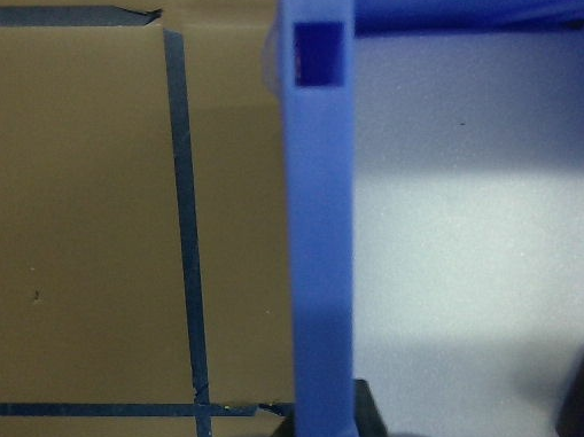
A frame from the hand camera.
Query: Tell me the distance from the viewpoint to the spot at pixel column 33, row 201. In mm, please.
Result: 307 millimetres
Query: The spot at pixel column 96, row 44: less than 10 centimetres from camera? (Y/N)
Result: N
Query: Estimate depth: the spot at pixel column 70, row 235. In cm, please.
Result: 31.2 centimetres
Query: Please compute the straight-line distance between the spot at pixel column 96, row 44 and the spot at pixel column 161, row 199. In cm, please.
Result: 8.9 centimetres
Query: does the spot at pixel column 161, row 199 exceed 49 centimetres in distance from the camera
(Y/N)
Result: N
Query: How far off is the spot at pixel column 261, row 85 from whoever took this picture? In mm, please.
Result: 286 millimetres
